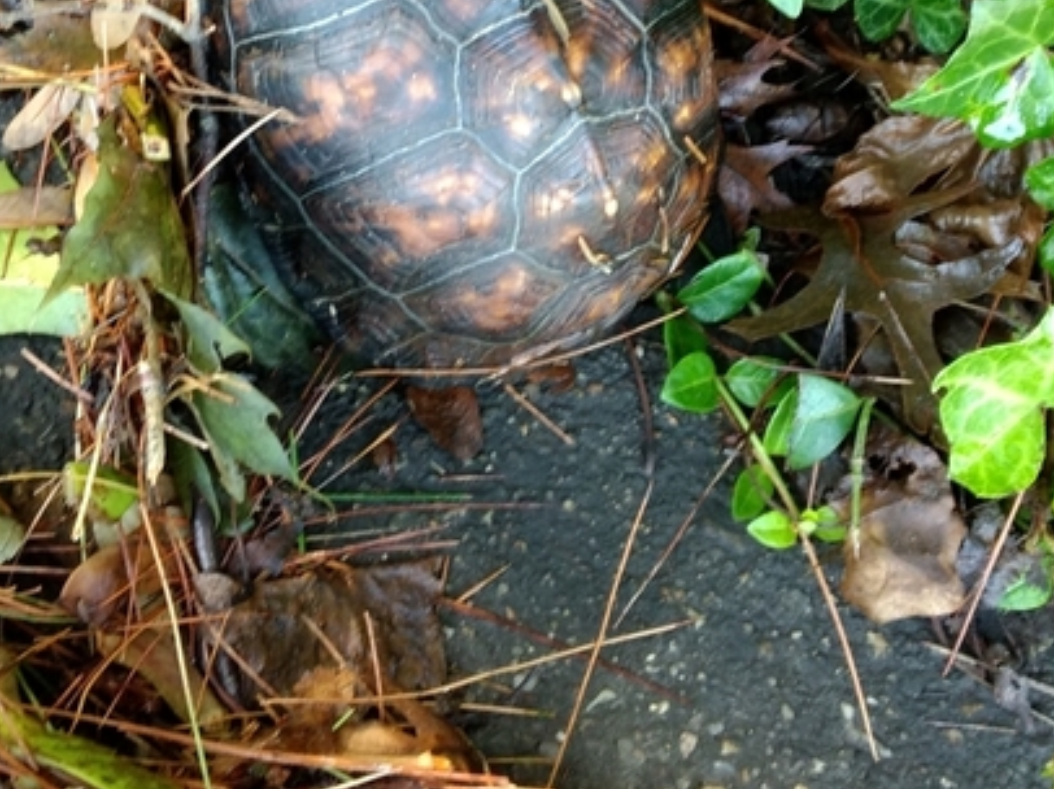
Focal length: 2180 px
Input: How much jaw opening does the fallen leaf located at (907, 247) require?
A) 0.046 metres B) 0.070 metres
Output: A)
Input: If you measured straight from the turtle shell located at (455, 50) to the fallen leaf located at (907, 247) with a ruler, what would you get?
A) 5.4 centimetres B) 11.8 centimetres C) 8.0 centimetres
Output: B)
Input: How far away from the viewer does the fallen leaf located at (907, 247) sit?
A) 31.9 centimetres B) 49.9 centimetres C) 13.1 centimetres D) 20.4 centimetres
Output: B)
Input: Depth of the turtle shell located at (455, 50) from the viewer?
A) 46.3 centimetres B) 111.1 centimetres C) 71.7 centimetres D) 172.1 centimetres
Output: A)
